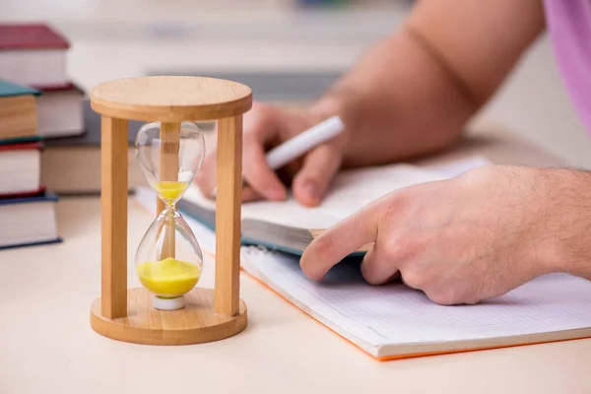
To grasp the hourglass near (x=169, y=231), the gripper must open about 7.6 cm.
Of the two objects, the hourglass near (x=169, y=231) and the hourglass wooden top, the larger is the hourglass.
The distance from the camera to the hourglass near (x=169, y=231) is 81.0 cm.
